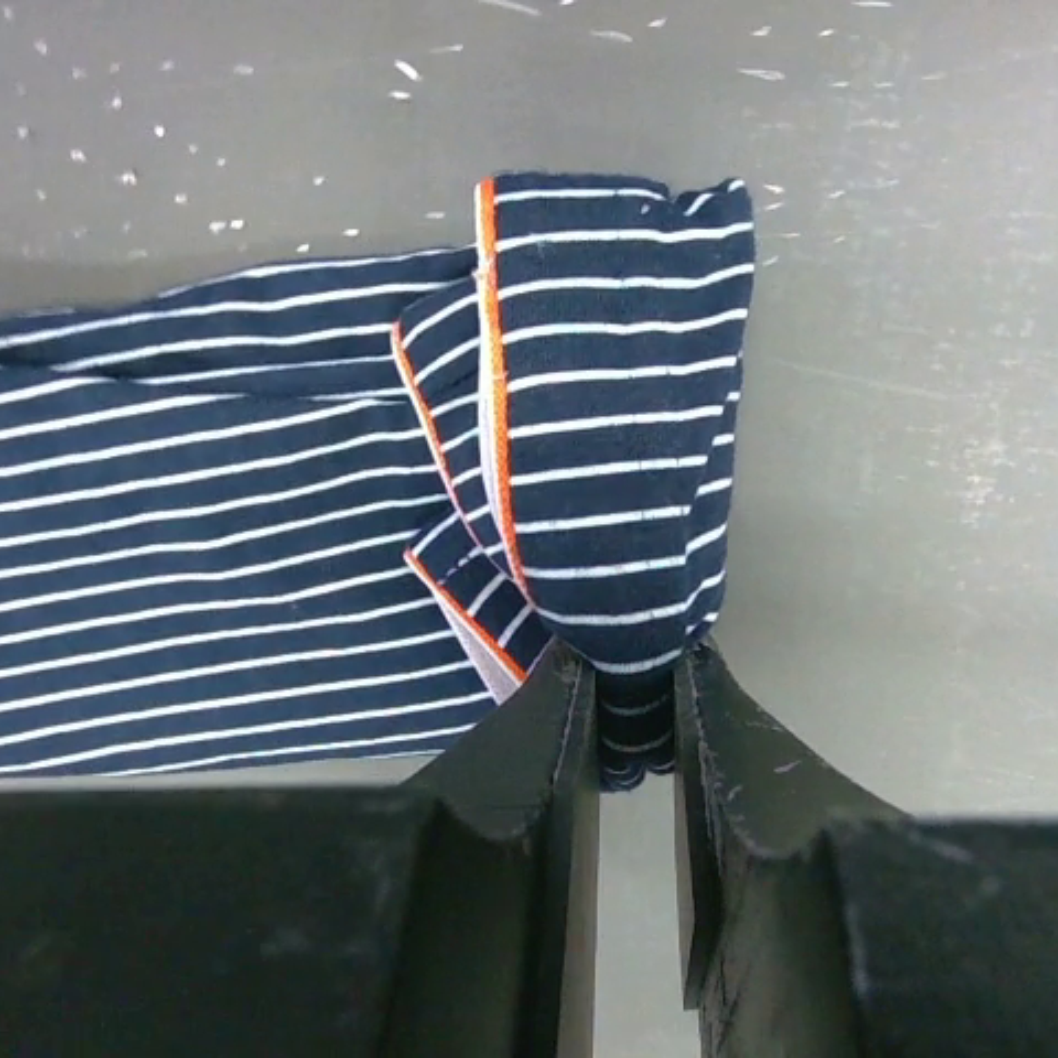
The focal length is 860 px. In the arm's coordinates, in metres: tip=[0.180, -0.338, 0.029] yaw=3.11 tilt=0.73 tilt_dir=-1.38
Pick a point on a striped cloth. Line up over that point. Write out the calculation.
Striped cloth: pixel (276, 512)
Spot straight below the gripper: (654, 619)
Error right in the image ≈ -0.068 m
Error up in the image ≈ 0.021 m
Image right, in the arm's axes = (cos(yaw), sin(yaw)) = (cos(3.11), sin(3.11)) = (-1.000, 0.032)
Image up, in the arm's axes = (-sin(yaw), cos(yaw)) = (-0.032, -1.000)
Move = error right · image right + error up · image up = -0.068 · (-1.000, 0.032) + 0.021 · (-0.032, -1.000) = (0.067, -0.023) m
Target = tip + move = (0.180, -0.338) + (0.067, -0.023) = (0.247, -0.361) m
Length of the move = √(0.067² + (-0.023)²) = 0.071 m
Lined up before the move (within 0.02 m)? 0.071 ≥ 0.02, so no
